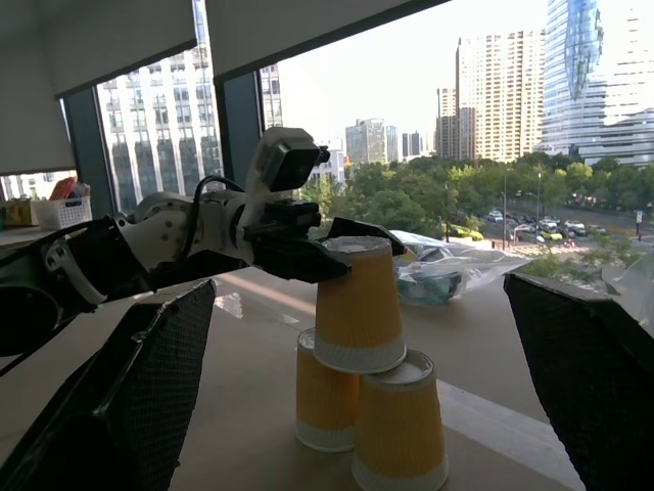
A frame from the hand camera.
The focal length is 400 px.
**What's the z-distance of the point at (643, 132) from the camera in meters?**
Somewhere near 0.751 meters.

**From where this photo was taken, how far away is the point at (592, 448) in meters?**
0.070 meters, roughly.

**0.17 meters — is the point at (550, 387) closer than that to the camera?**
Yep.

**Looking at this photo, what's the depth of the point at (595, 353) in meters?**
0.069 meters.

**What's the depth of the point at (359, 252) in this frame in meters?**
Looks like 0.278 meters.

